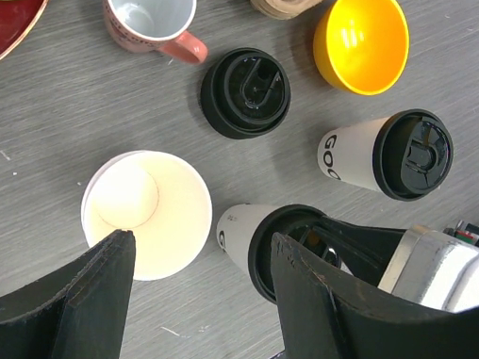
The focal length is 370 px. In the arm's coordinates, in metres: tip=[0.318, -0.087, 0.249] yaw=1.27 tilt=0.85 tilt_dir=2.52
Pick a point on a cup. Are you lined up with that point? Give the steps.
Cup: pixel (147, 193)
Where the gripper would land if lowered straight down: (125, 194)
Error right in the image ≈ 0.021 m
Error up in the image ≈ 0.000 m
Image right, in the arm's axes = (cos(yaw), sin(yaw)) = (cos(1.27), sin(1.27)) = (0.296, 0.955)
Image up, in the arm's axes = (-sin(yaw), cos(yaw)) = (-0.955, 0.296)
Move = error right × image right + error up × image up = 0.021 × (0.296, 0.955) + 0.000 × (-0.955, 0.296) = (0.006, 0.020) m
New position = tip + move = (0.318, -0.087) + (0.006, 0.020) = (0.324, -0.067) m
Length of the move = √(0.006² + 0.020²) = 0.021 m
Lined up (within 0.02 m)? 0.021 ≥ 0.02, so no
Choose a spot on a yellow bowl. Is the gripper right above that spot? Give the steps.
Yellow bowl: pixel (361, 36)
Where the gripper would land if lowered straight down: (125, 194)
Error right in the image ≈ 0.266 m
Error up in the image ≈ 0.177 m
Image right, in the arm's axes = (cos(yaw), sin(yaw)) = (cos(1.27), sin(1.27)) = (0.296, 0.955)
Image up, in the arm's axes = (-sin(yaw), cos(yaw)) = (-0.955, 0.296)
Move = error right × image right + error up × image up = 0.266 × (0.296, 0.955) + 0.177 × (-0.955, 0.296) = (-0.090, 0.306) m
New position = tip + move = (0.318, -0.087) + (-0.090, 0.306) = (0.228, 0.219) m
Length of the move = √((-0.090)² + 0.306²) = 0.319 m
Lined up (within 0.02 m)? 0.319 ≥ 0.02, so no
